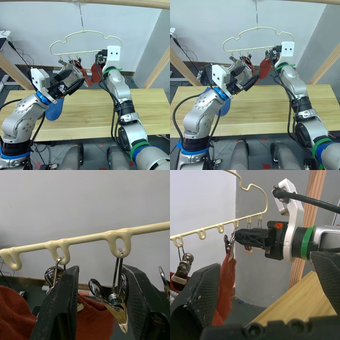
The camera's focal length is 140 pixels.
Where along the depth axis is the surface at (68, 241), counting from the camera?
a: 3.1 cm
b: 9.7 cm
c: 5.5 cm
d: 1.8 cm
b
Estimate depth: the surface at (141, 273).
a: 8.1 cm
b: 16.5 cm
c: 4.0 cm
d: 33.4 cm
a
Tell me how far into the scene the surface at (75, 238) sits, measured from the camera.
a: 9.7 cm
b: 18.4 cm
a
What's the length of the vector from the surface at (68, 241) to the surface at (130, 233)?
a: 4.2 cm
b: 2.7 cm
a
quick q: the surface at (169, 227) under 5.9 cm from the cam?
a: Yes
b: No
b
